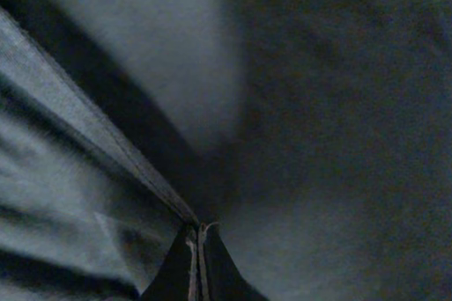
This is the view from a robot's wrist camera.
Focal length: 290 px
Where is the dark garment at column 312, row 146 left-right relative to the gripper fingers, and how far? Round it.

Should be 2 in right.

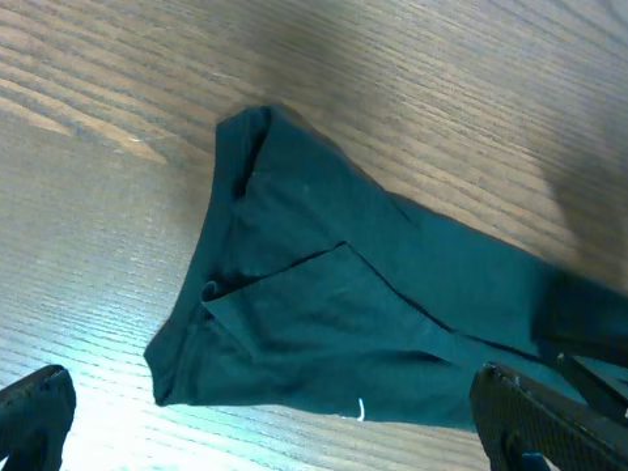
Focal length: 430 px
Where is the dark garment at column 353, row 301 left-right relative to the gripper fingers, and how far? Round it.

Should be 2 in right.

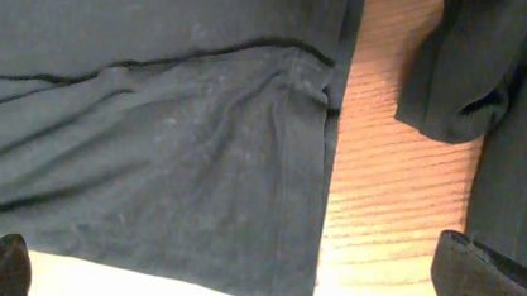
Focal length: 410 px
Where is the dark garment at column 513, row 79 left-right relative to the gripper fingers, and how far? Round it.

Should be 6 in right.

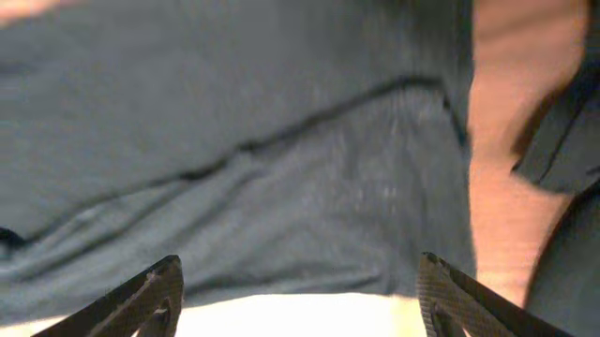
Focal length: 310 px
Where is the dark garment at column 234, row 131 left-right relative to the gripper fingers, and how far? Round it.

Should be 2 in left.

